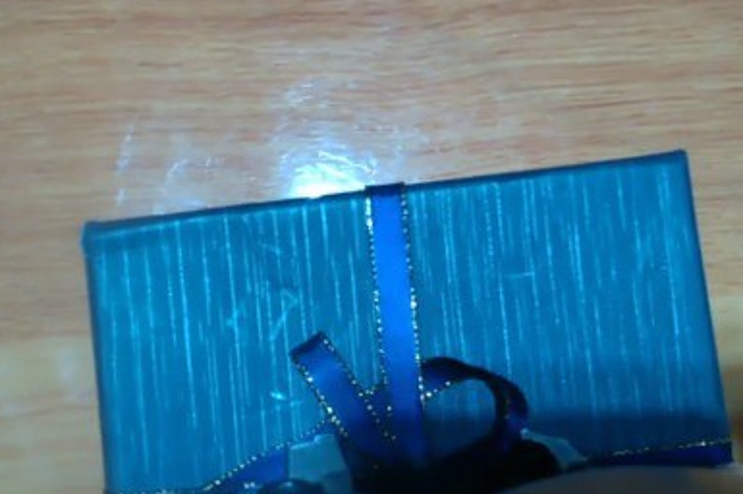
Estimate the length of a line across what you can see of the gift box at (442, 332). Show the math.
Physical size ~ 14.7 cm
Opposite edges: (96, 368), (707, 306)
Apparent size = sqrt((707 - 96)**2 + (368 - 306)**2) = 614 px
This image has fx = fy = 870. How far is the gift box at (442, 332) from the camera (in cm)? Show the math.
Distance = focal length * physical size / apparent size = 870 * 14.7 / 614 = 20.8 cm
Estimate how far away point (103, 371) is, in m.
0.219
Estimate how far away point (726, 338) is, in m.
0.278
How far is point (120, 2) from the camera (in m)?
0.304
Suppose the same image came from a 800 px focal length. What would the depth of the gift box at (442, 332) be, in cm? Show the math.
Distance = focal length * physical size / apparent size = 800 * 14.7 / 614 = 19.2 cm
